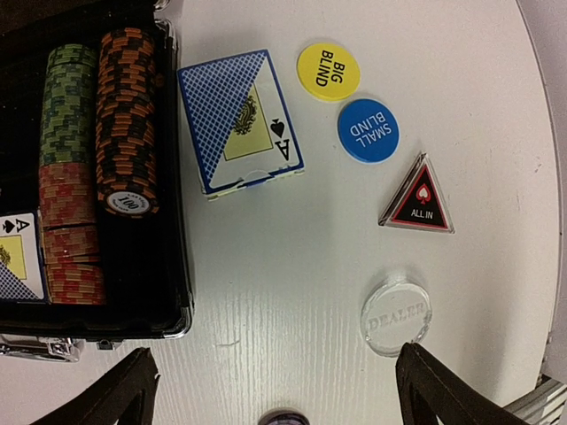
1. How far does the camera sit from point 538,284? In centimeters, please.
Somewhere near 25.1 centimeters.
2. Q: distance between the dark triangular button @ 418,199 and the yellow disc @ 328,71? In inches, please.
approx 4.8 inches
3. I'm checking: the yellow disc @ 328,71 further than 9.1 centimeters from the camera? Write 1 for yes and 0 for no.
1
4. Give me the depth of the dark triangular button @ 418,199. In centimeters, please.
Approximately 21.9 centimeters.
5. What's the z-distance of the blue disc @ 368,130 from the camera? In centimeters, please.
Maybe 21.7 centimeters.
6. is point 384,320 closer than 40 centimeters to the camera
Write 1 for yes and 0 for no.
1
